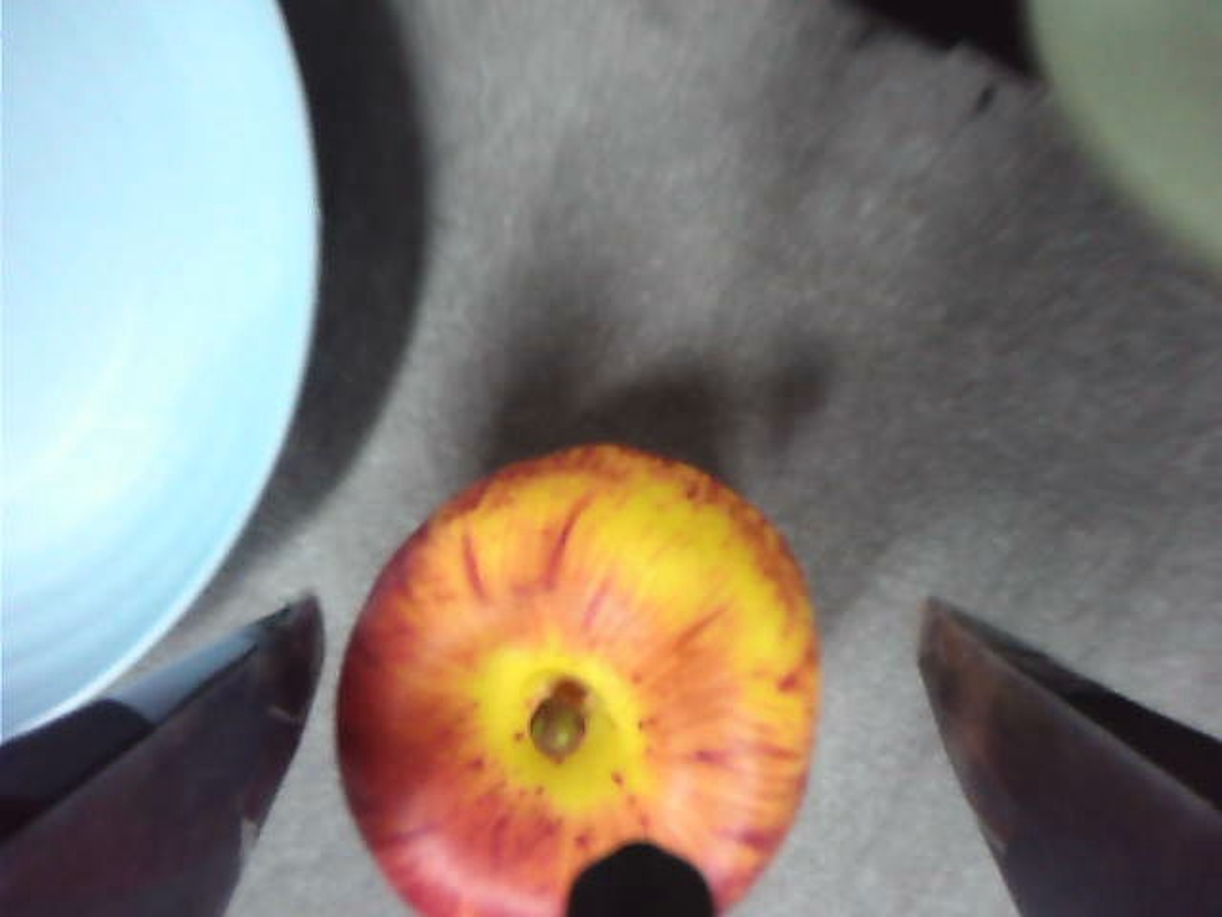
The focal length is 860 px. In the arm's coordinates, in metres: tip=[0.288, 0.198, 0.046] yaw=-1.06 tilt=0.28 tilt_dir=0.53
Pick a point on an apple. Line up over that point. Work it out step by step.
Apple: pixel (583, 669)
Going straight down, the gripper lands at: (625, 622)
Error right in the picture ≈ -0.005 m
Error up in the picture ≈ 0.002 m
Picture right, in the arm's axes = (cos(yaw), sin(yaw)) = (cos(-1.06), sin(-1.06)) = (0.489, -0.872)
Picture up, in the arm's axes = (-sin(yaw), cos(yaw)) = (0.872, 0.489)
Move = error right × picture right + error up × picture up = -0.005 × (0.489, -0.872) + 0.002 × (0.872, 0.489) = (-0.001, 0.005) m
Target = tip + move = (0.288, 0.198) + (-0.001, 0.005) = (0.287, 0.203) m
Distance to move = √((-0.001)² + 0.005²) = 0.005 m
Lined up to begin with (within 0.02 m)? 0.005 < 0.02, so yes
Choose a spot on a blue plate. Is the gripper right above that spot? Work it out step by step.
Blue plate: pixel (117, 325)
Going straight down, the gripper lands at: (625, 622)
Error right in the picture ≈ -0.093 m
Error up in the picture ≈ 0.046 m
Picture right, in the arm's axes = (cos(yaw), sin(yaw)) = (cos(-1.06), sin(-1.06)) = (0.489, -0.872)
Picture up, in the arm's axes = (-sin(yaw), cos(yaw)) = (0.872, 0.489)
Move = error right × picture right + error up × picture up = -0.093 × (0.489, -0.872) + 0.046 × (0.872, 0.489) = (-0.005, 0.104) m
Target = tip + move = (0.288, 0.198) + (-0.005, 0.104) = (0.283, 0.302) m
Distance to move = √((-0.005)² + 0.104²) = 0.104 m
Lined up (within 0.02 m)? 0.104 ≥ 0.02, so no
